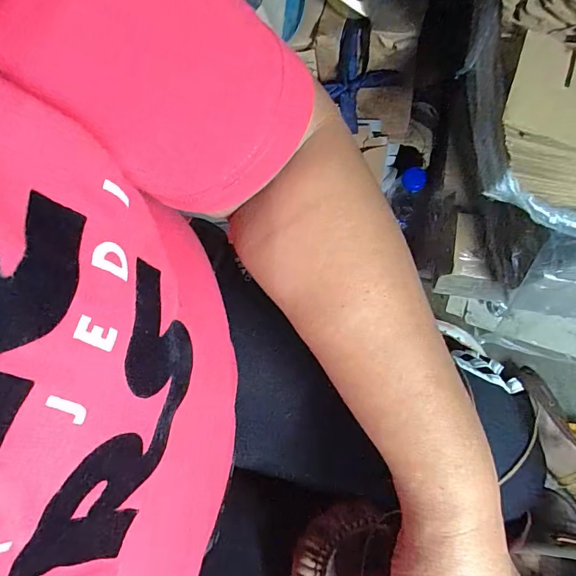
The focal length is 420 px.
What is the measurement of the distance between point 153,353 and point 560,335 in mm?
753

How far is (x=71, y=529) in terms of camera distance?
14.2 cm

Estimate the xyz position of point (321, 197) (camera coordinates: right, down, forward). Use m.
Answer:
(0.016, -0.043, 0.197)

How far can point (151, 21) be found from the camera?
15.5 cm

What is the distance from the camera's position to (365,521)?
288mm

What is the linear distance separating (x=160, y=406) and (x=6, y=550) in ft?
0.194

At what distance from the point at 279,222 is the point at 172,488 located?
135 mm

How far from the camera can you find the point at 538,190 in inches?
12.72

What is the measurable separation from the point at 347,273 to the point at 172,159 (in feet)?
0.306

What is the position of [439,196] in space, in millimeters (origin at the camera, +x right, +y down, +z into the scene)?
(207, -125, 575)

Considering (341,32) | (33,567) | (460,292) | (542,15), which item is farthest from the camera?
(460,292)

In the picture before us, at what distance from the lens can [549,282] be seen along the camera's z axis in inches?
17.40

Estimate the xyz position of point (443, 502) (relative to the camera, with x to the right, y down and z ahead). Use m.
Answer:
(0.070, 0.095, 0.188)

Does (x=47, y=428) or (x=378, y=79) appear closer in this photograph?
(x=47, y=428)

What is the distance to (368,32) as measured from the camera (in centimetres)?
43.8

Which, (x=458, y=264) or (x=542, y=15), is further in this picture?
(x=458, y=264)

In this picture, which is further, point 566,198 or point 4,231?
point 566,198

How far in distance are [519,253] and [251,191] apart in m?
0.369

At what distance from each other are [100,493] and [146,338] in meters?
0.056

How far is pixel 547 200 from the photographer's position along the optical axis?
328 millimetres

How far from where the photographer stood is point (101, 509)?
152 millimetres

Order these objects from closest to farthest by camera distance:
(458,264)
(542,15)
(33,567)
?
(33,567) < (542,15) < (458,264)

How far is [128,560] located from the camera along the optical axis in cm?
17.2
